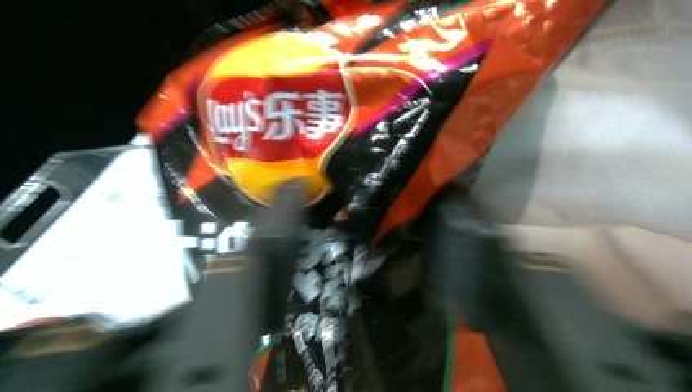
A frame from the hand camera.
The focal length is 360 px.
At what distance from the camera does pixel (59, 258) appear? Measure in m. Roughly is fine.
The depth is 0.44m.

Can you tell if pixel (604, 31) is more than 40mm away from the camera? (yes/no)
Yes.

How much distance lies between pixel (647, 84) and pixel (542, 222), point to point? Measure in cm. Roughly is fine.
Approximately 7cm.

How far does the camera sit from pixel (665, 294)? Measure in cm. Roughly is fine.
Roughly 13cm.

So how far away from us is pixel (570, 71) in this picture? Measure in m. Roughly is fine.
It's roughly 0.12m from the lens.

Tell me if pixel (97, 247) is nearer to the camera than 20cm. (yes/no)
No.

